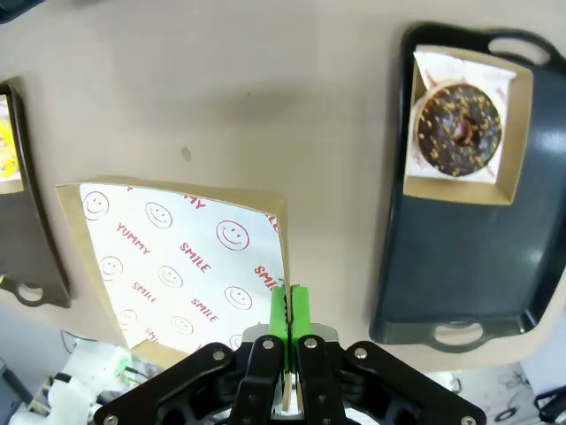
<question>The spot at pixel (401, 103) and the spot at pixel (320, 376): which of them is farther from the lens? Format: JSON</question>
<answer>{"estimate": "spot at pixel (401, 103)"}</answer>
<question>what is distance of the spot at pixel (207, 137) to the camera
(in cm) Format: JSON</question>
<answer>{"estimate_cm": 33.1}</answer>
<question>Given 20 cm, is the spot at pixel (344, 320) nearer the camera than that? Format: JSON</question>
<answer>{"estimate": false}</answer>
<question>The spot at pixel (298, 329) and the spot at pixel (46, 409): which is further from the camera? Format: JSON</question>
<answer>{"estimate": "spot at pixel (46, 409)"}</answer>
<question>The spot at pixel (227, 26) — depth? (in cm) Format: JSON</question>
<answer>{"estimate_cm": 27.7}</answer>
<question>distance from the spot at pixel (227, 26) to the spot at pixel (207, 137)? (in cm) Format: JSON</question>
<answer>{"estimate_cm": 12.1}</answer>
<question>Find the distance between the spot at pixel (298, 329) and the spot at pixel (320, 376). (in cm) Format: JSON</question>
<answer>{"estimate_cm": 2.8}</answer>
